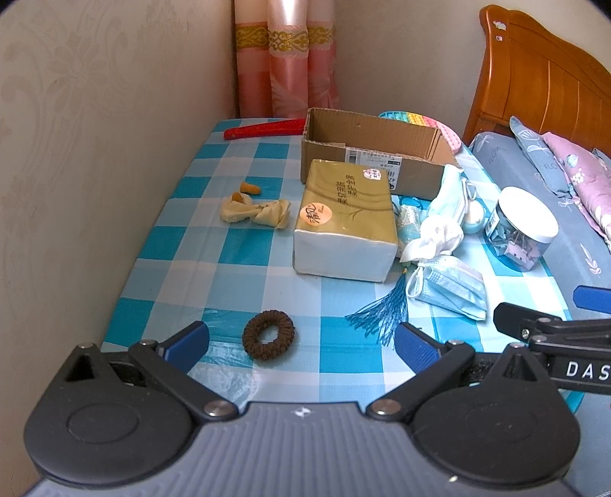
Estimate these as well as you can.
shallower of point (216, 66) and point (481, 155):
point (216, 66)
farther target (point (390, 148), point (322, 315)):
point (390, 148)
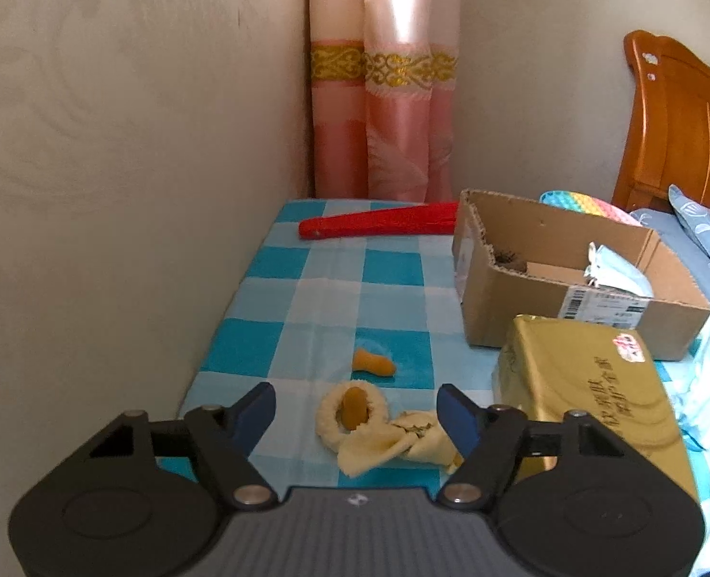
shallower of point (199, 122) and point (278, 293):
point (199, 122)
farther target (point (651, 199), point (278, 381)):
point (651, 199)
